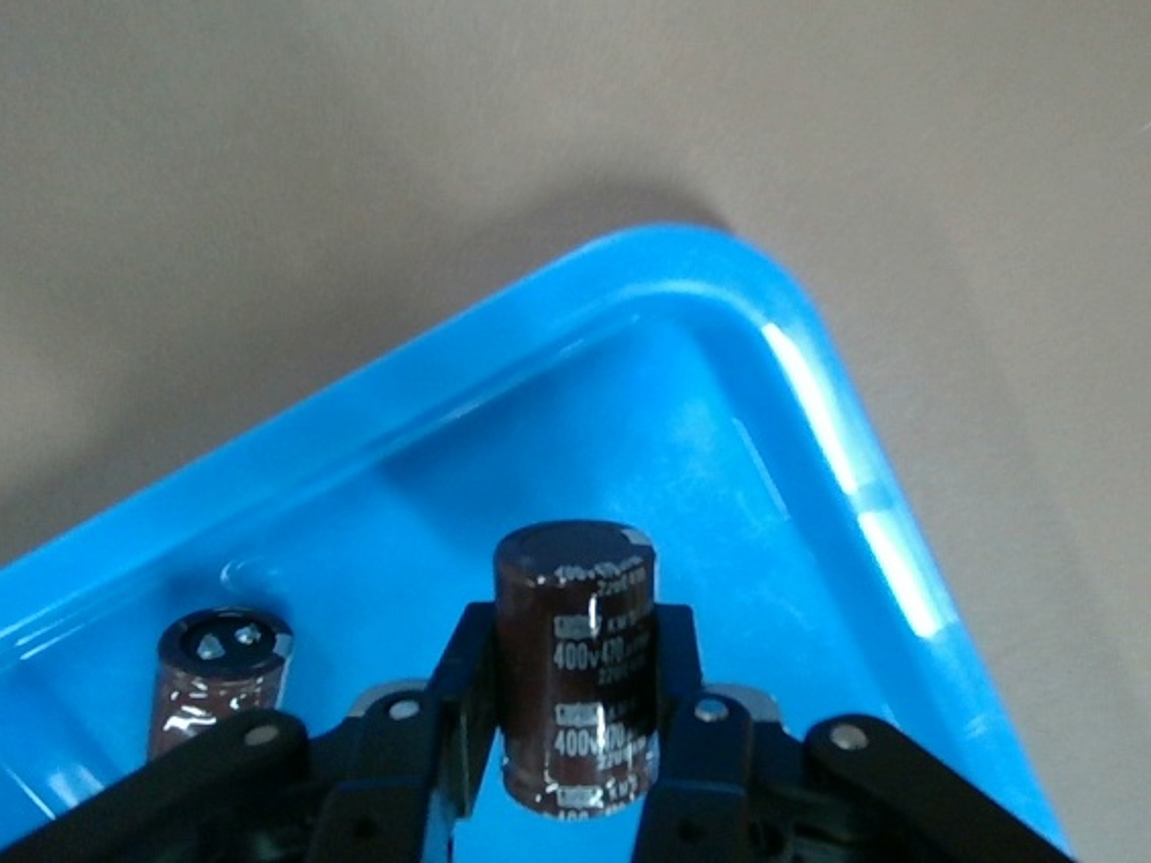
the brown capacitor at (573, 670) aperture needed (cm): 2.7
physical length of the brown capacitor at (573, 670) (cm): 5.1
